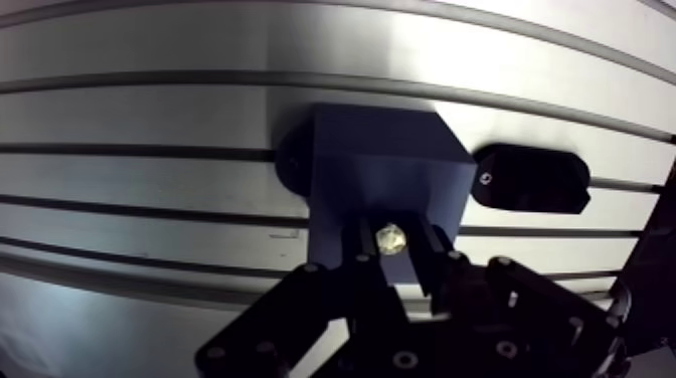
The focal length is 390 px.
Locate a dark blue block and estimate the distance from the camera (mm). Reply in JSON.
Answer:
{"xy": [387, 166], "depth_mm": 167}

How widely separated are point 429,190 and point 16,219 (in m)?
0.34

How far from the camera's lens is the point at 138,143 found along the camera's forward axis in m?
0.23

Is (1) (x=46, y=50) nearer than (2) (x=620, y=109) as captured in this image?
Yes

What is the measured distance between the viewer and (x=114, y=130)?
22.8 cm

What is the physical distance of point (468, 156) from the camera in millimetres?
173

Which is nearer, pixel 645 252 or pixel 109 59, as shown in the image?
pixel 109 59

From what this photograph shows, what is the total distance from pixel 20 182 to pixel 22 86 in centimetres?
8.3

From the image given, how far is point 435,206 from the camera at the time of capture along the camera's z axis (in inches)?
6.94

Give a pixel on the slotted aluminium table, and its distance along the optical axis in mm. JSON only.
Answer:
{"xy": [151, 110], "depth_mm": 222}

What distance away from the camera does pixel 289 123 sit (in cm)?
23.0

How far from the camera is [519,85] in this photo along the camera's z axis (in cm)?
21.5

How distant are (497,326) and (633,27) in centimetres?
24.9

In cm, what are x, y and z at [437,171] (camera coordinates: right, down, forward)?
(5.1, -1.0, 16.8)

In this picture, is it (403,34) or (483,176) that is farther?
(483,176)

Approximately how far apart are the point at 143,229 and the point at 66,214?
73 mm

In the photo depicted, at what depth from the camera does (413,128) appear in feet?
0.65

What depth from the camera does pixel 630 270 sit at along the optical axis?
0.32m

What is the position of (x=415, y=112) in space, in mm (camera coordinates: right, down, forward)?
(54, -48, 219)
